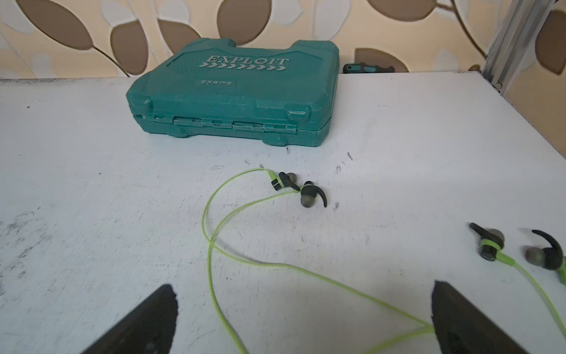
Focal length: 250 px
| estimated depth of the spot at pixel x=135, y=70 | 48.9 centimeters |
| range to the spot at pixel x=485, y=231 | 19.7 centimeters |
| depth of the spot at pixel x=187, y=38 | 43.9 centimeters |
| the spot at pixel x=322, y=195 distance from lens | 23.8 centimeters |
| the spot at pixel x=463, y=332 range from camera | 7.8 centimeters |
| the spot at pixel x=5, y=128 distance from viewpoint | 38.7 centimeters |
